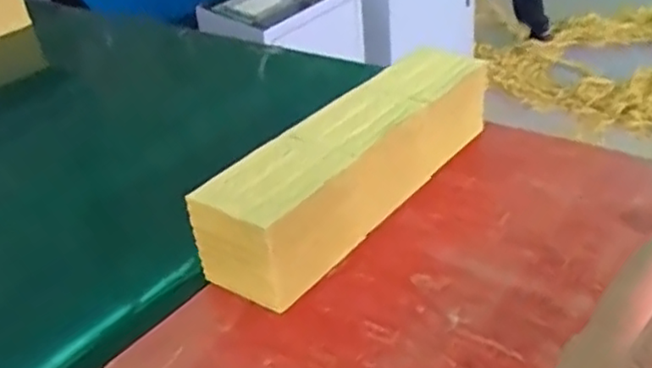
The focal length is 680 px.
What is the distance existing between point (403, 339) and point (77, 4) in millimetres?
1957

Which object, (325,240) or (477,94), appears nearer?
(325,240)

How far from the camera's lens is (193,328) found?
727 millimetres

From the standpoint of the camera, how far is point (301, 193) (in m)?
0.723

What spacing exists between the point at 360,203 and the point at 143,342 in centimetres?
29.1

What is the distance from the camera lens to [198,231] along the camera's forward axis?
748 millimetres

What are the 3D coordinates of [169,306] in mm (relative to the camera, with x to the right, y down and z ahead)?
(-181, 142, 785)

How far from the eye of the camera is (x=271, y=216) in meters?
0.697

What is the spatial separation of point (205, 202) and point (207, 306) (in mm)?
122

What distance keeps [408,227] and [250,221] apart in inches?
9.00

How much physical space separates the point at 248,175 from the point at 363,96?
0.753ft

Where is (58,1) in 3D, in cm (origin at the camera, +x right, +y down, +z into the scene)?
(-85.8, -58.4, 215.8)

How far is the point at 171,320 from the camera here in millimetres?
734

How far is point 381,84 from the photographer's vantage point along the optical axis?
0.928 meters

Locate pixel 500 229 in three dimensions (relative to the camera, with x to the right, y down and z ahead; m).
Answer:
(0.216, 0.056, 0.833)

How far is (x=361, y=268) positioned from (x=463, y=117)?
315 millimetres

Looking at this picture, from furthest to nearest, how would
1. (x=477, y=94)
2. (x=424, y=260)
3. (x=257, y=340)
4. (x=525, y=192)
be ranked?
1. (x=477, y=94)
2. (x=525, y=192)
3. (x=424, y=260)
4. (x=257, y=340)

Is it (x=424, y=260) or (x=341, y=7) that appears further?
(x=341, y=7)

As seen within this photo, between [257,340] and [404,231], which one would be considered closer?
[257,340]

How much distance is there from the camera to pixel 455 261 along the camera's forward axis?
0.789 meters

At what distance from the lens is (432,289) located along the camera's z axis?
74.6cm

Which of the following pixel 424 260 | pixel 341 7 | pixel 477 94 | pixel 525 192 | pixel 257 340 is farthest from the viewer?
pixel 341 7

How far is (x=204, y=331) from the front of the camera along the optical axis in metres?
0.722
